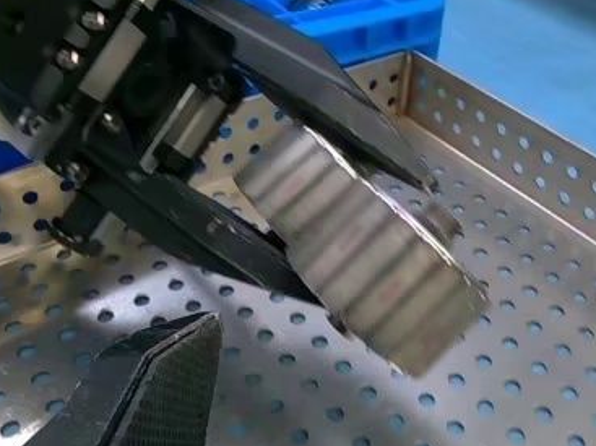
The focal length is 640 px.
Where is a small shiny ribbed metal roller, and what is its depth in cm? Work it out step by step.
Pixel: (377, 261)
Endpoints: (270, 145), (459, 335)
Size in pixels = sqrt((459 - 270)**2 + (335 - 145)**2) = 268 px
Actual size ~ 5.2 cm
Depth = focal length * actual size / size in pixels = 640 * 5.2 / 268 = 12.4 cm
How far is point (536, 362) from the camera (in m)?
0.237
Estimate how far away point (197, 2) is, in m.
0.148
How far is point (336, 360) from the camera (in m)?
0.232
